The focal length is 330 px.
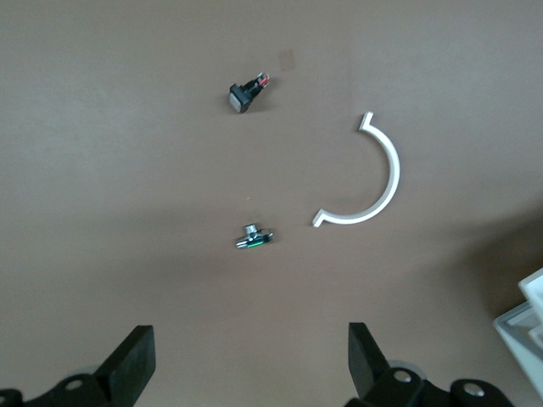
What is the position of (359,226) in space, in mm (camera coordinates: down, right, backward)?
(33, 141, -546)

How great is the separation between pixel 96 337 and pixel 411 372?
25.53 inches

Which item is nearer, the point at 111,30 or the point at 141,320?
the point at 111,30

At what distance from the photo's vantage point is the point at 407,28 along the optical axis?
48.6 cm

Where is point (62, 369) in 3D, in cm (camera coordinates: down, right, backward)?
(30.6, -39.9, -61.4)

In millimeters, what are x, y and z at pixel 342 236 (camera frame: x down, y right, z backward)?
(50, 114, -551)

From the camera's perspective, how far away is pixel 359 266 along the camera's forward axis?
0.560 m

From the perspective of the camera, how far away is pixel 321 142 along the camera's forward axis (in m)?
0.522

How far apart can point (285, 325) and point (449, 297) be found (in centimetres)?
28.9

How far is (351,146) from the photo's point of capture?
1.711ft

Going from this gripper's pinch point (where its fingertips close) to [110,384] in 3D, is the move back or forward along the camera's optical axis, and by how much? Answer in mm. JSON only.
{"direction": "back", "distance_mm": 51}

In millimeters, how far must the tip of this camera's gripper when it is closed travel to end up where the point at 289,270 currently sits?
404

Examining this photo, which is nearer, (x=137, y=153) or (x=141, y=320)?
(x=137, y=153)

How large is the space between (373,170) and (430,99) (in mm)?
136

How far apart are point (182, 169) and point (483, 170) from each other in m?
0.484

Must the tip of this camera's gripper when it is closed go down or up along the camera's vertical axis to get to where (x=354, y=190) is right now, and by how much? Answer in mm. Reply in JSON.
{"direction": "up", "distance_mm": 90}

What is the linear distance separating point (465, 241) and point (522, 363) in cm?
22.8

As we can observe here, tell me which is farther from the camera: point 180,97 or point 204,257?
point 204,257

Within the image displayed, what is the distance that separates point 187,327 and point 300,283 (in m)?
0.222

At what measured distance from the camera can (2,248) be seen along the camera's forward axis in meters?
0.572

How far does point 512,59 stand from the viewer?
49.0cm

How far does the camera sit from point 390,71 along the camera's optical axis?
0.498 meters

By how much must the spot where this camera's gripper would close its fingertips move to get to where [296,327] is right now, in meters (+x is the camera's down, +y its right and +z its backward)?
(0.153, 0.050, -0.421)

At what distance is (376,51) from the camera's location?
49.4 cm

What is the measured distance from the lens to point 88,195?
0.550m
